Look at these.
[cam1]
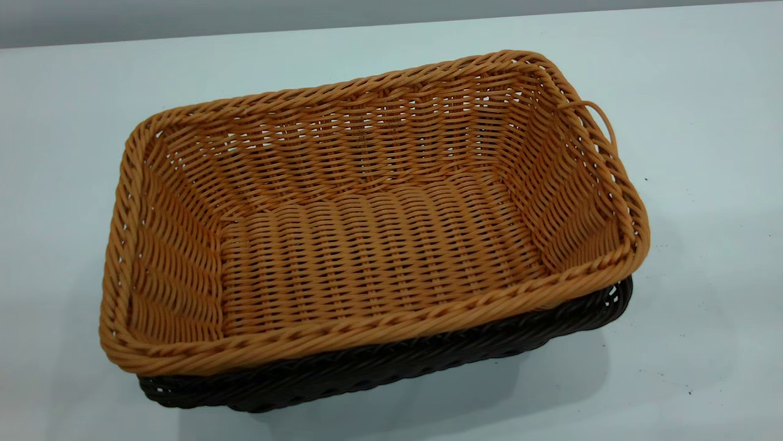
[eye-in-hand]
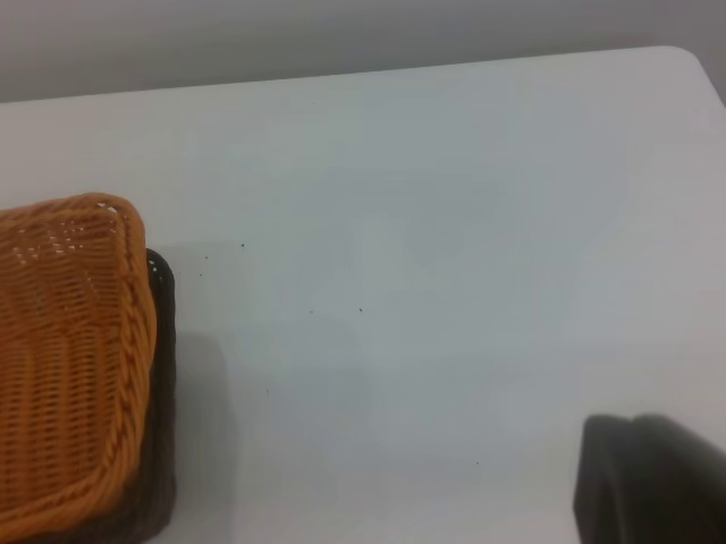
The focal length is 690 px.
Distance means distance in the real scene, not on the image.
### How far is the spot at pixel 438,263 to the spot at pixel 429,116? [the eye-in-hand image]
Roughly 16.3 centimeters.

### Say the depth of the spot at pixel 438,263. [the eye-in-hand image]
Roughly 49.9 centimeters.

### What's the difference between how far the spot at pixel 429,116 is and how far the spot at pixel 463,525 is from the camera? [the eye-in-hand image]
Roughly 21.4 centimeters.

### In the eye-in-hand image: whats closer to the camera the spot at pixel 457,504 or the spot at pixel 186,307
The spot at pixel 457,504.

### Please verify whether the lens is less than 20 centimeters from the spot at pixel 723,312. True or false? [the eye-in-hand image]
False.

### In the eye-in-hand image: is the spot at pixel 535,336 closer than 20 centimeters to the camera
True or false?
False.

